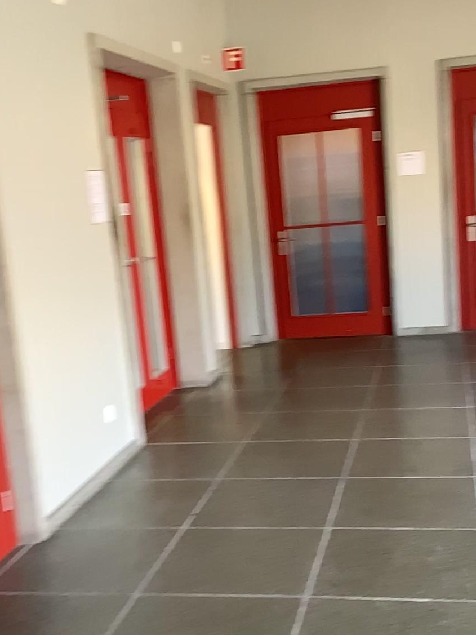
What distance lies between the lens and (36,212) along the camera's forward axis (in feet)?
15.2

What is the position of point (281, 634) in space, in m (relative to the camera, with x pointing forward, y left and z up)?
(3.13, -0.15, -1.12)

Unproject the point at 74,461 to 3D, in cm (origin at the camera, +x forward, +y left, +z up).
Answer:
(492, 89, -79)

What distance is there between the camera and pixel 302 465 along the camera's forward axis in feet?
16.2

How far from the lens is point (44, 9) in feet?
15.8

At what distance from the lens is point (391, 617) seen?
3.18 metres

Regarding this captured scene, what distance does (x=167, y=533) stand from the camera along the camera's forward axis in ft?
13.6

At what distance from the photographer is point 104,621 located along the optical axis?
3334 millimetres

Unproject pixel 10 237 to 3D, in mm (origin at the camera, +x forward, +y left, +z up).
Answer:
(4356, 1085, 381)

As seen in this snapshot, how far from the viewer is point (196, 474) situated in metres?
4.98

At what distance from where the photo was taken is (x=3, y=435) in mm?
4136

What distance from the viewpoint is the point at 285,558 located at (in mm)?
3754
